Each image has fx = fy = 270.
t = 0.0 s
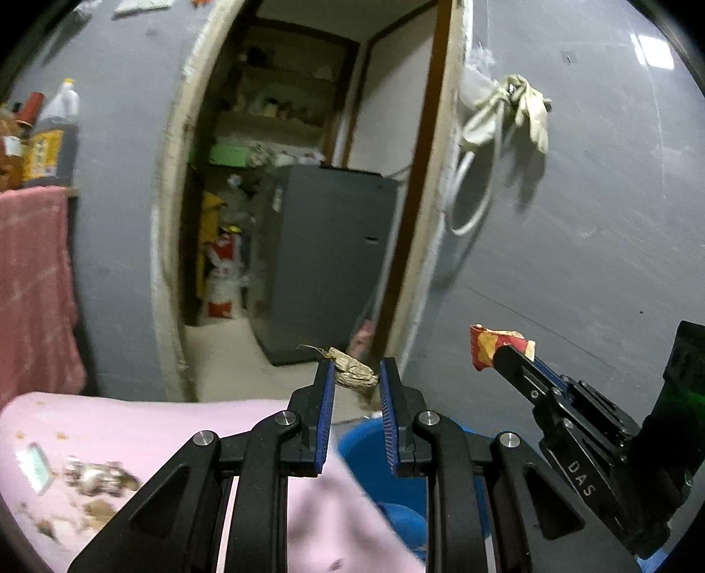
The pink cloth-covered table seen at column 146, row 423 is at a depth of 8.0 inches.
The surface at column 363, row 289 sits 47.6 inches from the camera.
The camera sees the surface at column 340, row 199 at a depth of 39.3 inches.
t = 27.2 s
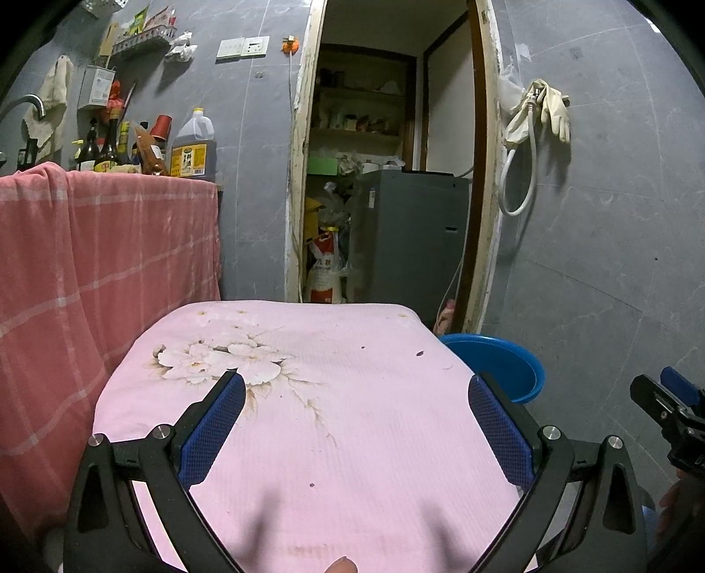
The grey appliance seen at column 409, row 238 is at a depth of 49.2 inches.
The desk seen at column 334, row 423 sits 8.6 inches from the camera.
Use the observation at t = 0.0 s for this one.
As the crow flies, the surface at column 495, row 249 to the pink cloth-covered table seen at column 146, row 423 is 33.8 inches.
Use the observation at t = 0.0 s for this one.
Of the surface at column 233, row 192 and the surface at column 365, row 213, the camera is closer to the surface at column 365, row 213.
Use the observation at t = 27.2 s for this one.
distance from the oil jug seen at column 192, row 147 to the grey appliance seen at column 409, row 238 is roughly 39.2 inches
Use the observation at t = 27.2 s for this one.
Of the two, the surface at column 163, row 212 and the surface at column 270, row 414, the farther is the surface at column 163, row 212.
